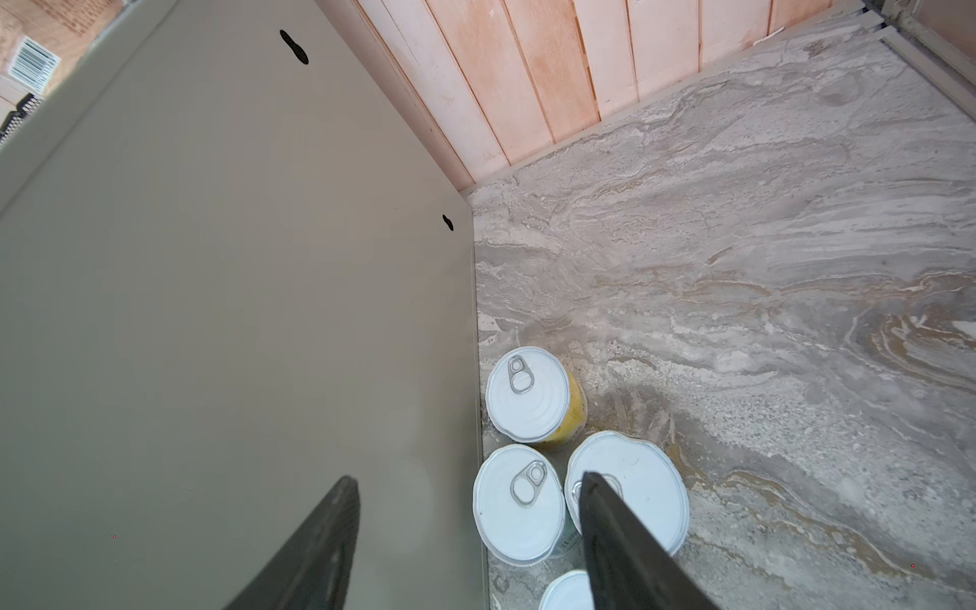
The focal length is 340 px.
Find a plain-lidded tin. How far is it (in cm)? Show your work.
Pixel: (526, 530)
Edges: (475, 521), (561, 490)
Span in the image = √((561 - 475)² + (521 - 490)²) = 91 px
Actual span ≈ 7.2 cm
Depth = focal length · actual span / span in the image = 340 · 7.2 / 91 = 26.9 cm
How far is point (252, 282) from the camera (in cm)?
18.2
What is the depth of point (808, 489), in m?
0.225
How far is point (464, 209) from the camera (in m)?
0.481
